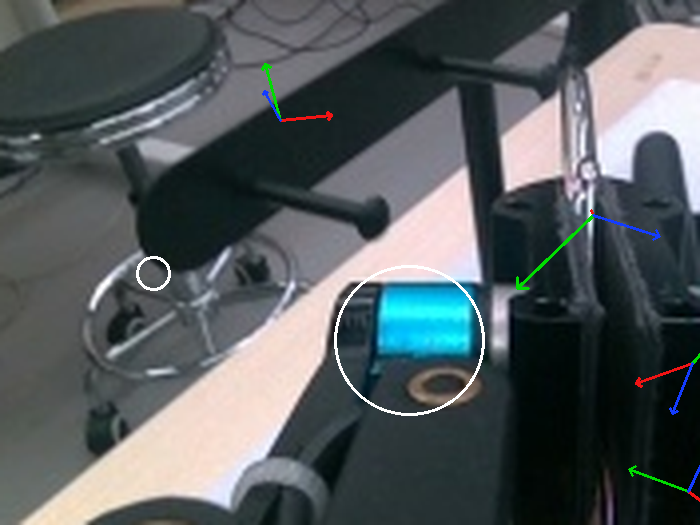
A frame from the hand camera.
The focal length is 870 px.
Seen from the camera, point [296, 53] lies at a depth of 7.3 ft.
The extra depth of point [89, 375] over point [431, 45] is 3.9 ft.
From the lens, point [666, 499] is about 0.3 ft away.
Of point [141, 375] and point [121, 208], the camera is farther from point [121, 208].
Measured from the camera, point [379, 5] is 7.8 ft away.
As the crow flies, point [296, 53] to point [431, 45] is 6.8 ft.
